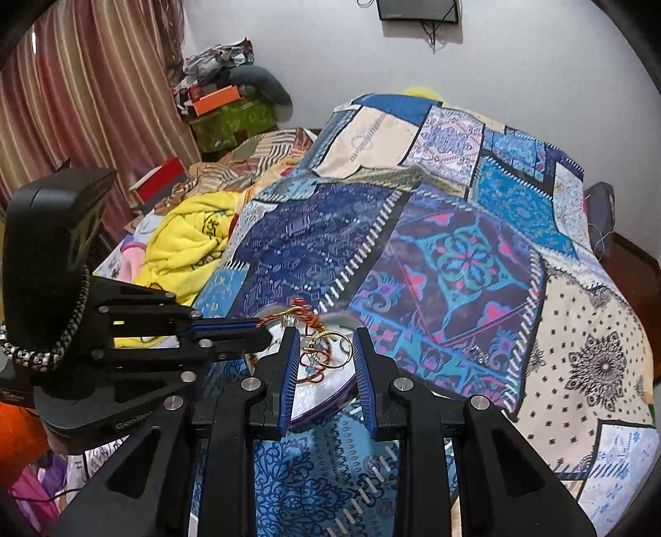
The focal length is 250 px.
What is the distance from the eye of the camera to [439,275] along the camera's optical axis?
24.6cm

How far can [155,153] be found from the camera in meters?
1.343

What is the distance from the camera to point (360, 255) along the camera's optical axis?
27.8cm

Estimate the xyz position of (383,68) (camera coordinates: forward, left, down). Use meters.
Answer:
(1.032, -0.333, -1.115)

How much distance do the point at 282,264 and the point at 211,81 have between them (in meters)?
1.536

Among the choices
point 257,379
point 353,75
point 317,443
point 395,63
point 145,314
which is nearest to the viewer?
point 257,379

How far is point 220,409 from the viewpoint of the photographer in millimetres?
65

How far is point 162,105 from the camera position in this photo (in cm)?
121.7

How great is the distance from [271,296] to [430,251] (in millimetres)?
178

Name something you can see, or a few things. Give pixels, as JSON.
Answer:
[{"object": "striped curtain", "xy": [82, 82]}, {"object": "gold ring", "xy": [336, 349]}]

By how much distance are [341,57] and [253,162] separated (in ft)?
2.890

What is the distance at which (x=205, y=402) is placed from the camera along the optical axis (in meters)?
0.071

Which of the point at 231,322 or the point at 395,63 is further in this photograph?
the point at 395,63

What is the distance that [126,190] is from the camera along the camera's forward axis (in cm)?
128.1

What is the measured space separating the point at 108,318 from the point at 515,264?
1.212ft

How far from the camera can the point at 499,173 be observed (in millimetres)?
456

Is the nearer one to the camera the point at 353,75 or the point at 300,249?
the point at 300,249

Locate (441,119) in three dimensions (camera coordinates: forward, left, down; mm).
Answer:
(558, -332, -425)
